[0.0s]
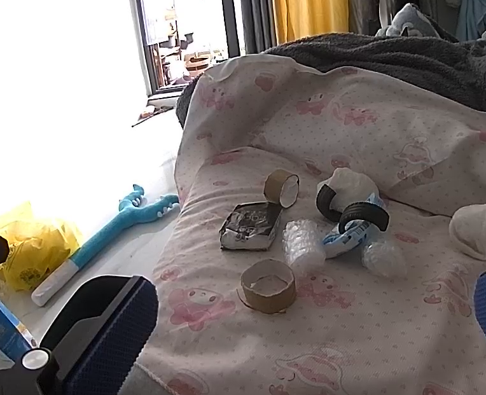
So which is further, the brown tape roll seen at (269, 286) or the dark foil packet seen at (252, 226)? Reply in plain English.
The dark foil packet is more distant.
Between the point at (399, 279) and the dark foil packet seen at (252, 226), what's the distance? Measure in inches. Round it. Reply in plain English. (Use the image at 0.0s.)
Roughly 6 in in a straight line.
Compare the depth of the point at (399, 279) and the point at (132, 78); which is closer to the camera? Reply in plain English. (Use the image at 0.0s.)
Should be the point at (399, 279).
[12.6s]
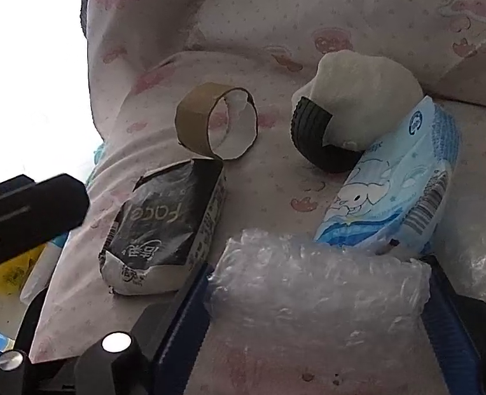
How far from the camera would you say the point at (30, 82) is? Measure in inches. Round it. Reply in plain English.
Roughly 55 in.
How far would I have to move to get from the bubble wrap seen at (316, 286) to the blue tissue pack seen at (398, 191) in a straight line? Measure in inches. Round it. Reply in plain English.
Best guess: 2 in.
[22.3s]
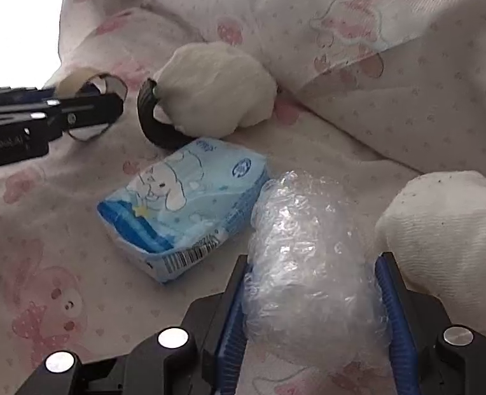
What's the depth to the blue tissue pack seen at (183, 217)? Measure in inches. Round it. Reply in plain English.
7 in.
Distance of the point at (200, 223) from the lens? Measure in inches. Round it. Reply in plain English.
Roughly 7 in from the viewpoint.
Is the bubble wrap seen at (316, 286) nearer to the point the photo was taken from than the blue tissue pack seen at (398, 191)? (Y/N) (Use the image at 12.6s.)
Y.
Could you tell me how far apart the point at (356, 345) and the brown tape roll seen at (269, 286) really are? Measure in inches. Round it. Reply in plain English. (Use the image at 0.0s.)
Looks like 3 in.
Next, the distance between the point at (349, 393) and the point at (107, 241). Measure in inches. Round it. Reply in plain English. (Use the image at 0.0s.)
It's about 45 in.
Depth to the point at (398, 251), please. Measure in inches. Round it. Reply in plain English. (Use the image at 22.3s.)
It's 5 in away.
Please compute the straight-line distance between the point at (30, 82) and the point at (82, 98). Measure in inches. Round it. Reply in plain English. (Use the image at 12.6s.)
About 14 in.
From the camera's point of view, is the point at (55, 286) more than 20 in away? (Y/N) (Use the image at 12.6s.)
N.
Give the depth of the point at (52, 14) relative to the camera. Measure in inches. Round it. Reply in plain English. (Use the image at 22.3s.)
I'd estimate 55 in.
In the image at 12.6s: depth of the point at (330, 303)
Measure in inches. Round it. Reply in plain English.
4 in or so.
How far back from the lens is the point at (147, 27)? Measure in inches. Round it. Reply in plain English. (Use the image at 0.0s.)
I'd estimate 94 in.
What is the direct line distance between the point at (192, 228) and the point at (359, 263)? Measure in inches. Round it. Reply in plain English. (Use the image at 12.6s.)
Close to 3 in.
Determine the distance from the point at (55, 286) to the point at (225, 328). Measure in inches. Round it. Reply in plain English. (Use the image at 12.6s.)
About 6 in, straight-line.
